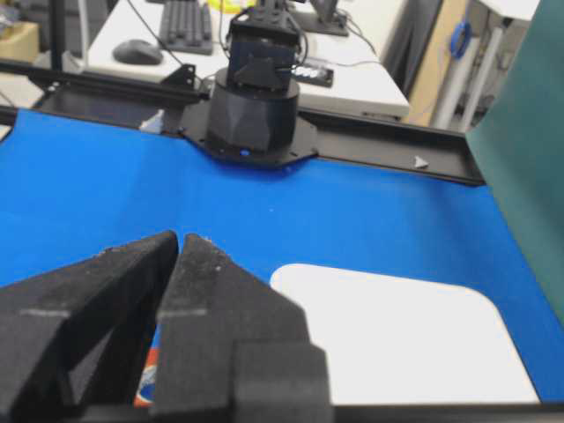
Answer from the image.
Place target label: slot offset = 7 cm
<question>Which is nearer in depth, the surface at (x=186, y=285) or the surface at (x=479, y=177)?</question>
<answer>surface at (x=186, y=285)</answer>
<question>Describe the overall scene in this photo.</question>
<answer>A table covered with a bright blue surface has a rounded white mat or board lying on it, with dark gripper parts in the foreground. A black robot base stands at the far edge of the table. Behind it is a white desk with a keyboard and a mouse.</answer>
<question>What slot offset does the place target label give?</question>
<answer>7 cm</answer>
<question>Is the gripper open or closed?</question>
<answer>Closed or nearly closed</answer>
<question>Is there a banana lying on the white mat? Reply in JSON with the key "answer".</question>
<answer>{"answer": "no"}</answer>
